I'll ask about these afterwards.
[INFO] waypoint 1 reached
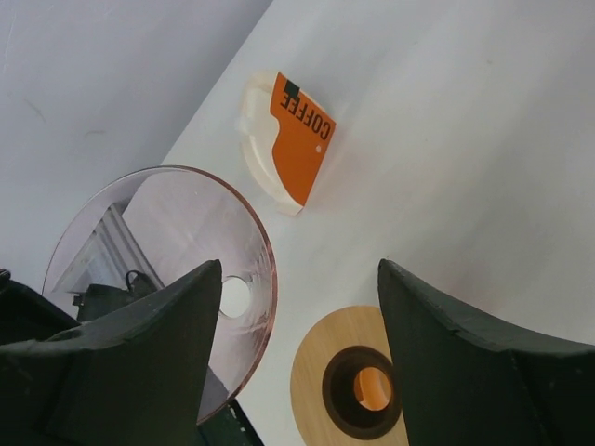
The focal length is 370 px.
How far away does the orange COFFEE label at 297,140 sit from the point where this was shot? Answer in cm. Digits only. 46.9
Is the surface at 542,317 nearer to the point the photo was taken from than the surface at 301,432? nope
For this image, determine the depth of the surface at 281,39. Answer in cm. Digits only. 63.9
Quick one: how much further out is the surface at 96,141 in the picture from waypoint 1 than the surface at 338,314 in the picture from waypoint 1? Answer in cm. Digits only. 39.6
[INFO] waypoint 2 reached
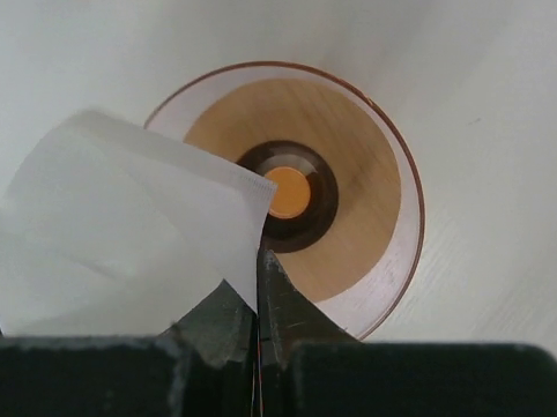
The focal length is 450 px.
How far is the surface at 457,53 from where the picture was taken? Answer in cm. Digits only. 34.8
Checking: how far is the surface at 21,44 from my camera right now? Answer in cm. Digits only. 38.0
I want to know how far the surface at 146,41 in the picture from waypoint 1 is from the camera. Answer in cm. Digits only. 63.0
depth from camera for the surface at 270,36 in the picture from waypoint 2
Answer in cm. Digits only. 36.0
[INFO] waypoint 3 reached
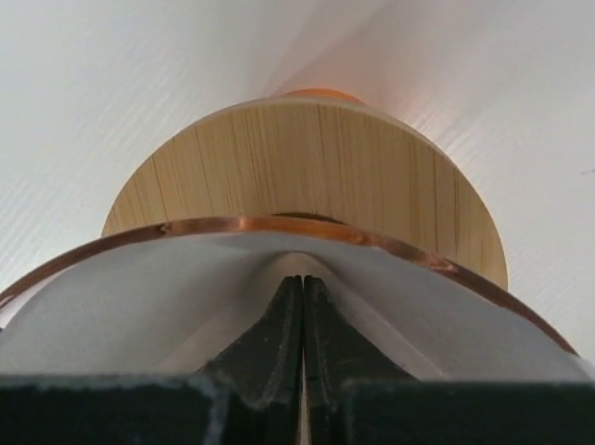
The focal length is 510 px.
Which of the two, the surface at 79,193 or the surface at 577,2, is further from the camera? surface at 79,193
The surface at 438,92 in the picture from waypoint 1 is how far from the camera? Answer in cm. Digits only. 44.5
